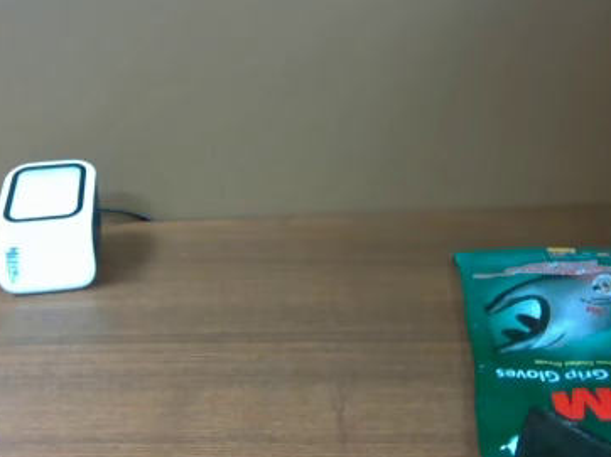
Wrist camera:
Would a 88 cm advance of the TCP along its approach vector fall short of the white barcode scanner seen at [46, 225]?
Nope
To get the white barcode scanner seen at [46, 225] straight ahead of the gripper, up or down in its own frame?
Down
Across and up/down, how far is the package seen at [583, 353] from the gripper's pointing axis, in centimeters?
Right by 22 cm; down by 16 cm
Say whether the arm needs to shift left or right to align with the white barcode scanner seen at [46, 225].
Left
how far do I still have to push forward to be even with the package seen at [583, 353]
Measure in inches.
9 in
